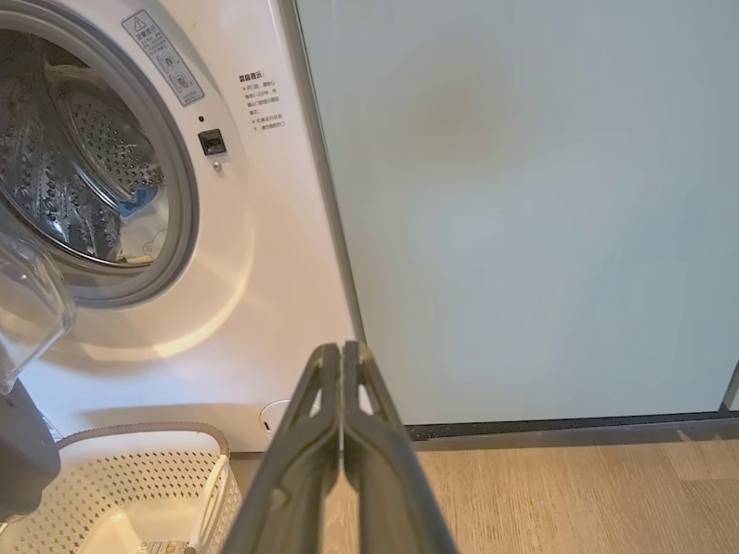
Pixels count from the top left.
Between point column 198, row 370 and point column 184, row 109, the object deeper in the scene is point column 198, row 370.
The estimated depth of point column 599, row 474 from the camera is 604 millimetres.
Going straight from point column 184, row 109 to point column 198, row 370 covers 328 millimetres.
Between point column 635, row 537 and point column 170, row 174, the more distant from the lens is point column 635, row 537.
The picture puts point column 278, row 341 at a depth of 540 millimetres.
